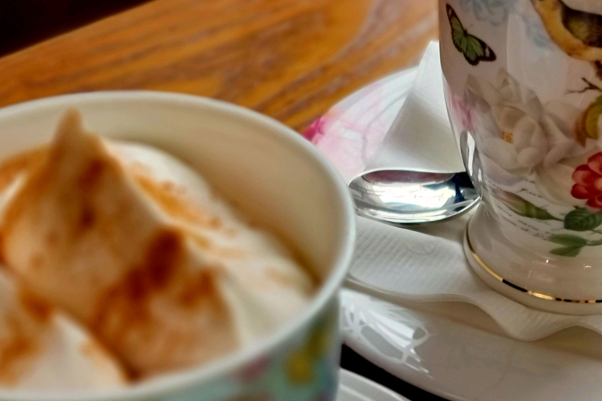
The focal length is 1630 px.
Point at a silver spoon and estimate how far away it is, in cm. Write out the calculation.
Position in the image: (412, 194)
Edges: (351, 194), (479, 195)
Apparent size = sqrt((479 - 351)**2 + (195 - 194)**2) = 128 px
Actual size ~ 3.7 cm
Depth = focal length * actual size / apparent size = 1630 * 3.7 / 128 = 47.1 cm
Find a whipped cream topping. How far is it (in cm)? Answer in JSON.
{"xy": [135, 249], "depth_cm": 29.9}
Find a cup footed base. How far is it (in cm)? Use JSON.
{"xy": [574, 290], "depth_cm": 44.3}
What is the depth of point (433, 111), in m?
0.509
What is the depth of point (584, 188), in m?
0.427
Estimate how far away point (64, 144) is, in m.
0.304
